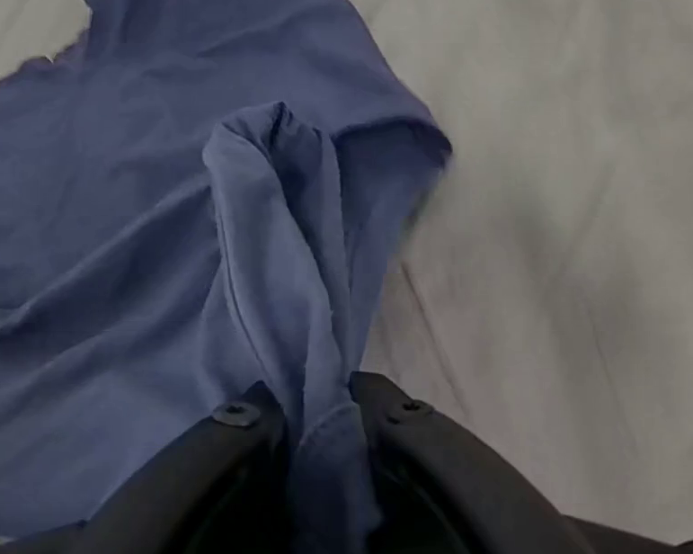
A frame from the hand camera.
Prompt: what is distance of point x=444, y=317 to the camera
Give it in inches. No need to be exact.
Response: 8 in

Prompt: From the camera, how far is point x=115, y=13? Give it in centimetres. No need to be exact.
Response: 31 cm

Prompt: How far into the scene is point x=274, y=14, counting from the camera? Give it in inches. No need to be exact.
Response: 11 in

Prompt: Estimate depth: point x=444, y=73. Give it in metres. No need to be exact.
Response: 0.25 m

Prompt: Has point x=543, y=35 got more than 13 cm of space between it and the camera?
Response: yes

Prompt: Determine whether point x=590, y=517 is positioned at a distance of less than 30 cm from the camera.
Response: yes

